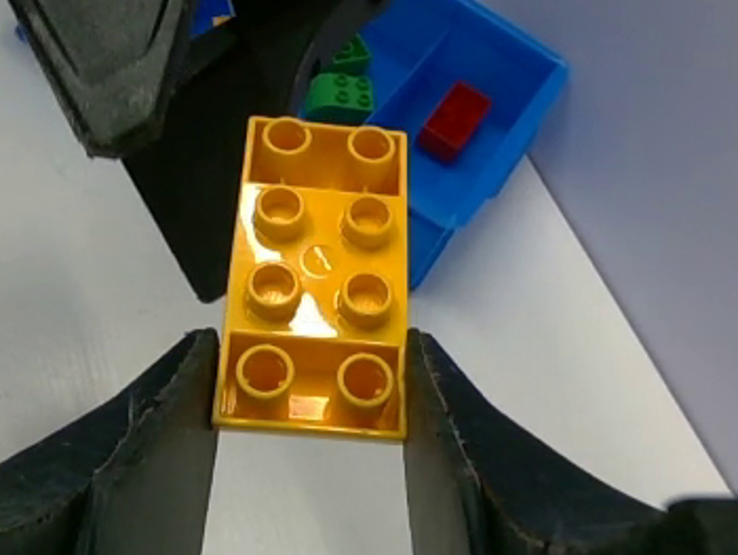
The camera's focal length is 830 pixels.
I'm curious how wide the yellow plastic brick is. 1.2in
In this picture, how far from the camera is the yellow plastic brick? 5.5in
